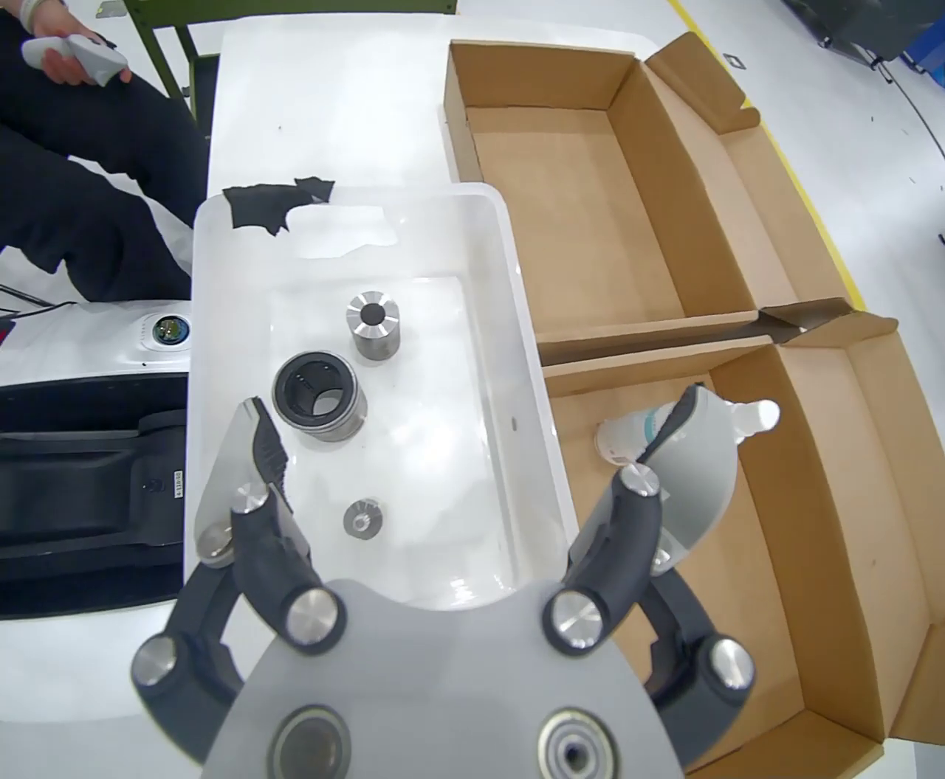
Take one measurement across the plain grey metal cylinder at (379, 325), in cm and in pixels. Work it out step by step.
True span ≈ 3.6 cm
Endpoints: (348, 325), (399, 325)
Apparent span = 399 - 348 = 51 px
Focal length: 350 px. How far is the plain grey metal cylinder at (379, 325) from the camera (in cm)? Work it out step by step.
Depth = focal length * true span / apparent span = 350 * 3.6 / 51 = 24.7 cm
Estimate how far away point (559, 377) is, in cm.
24.6
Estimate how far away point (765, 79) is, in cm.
154.1
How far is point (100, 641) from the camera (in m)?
0.386
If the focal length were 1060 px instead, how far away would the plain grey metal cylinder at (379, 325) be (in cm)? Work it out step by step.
Depth = focal length * true span / apparent span = 1060 * 3.6 / 51 = 74.8 cm
